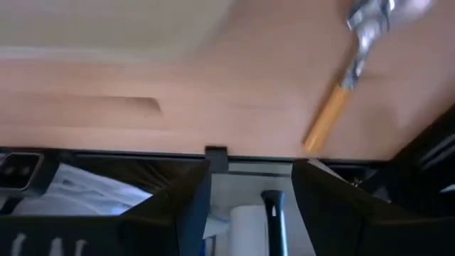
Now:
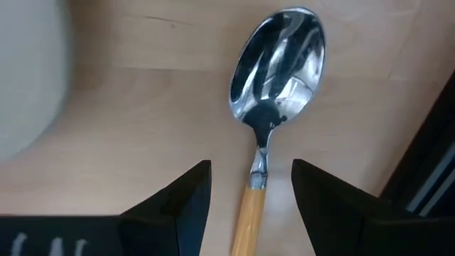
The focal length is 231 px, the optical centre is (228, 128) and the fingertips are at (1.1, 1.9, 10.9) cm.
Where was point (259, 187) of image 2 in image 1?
[349, 86]
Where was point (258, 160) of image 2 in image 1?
[352, 65]
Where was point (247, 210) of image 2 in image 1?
[332, 105]
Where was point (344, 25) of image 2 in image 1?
out of view
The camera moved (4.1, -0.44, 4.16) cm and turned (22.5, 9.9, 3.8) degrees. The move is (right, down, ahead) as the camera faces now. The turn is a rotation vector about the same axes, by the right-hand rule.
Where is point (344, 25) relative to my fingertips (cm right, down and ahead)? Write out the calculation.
Match in image 1: out of view, so can't triangulate
Estimated depth ≈ 9.6 cm
Right of the camera = (x − centre x) × depth / focal length = (344 − 228) × 9.6 / 231 = 4.8 cm
Down from the camera = (y − centre y) × depth / focal length = (25 − 128) × 9.6 / 231 = -4.3 cm
Offset = (right, down, depth) − fingertips = (4.8, -4.3, 9.6) − (1.1, 1.9, 10.9) = (3.7, -6.2, -1.3) cm
Would closing now pinch that exact spot? no
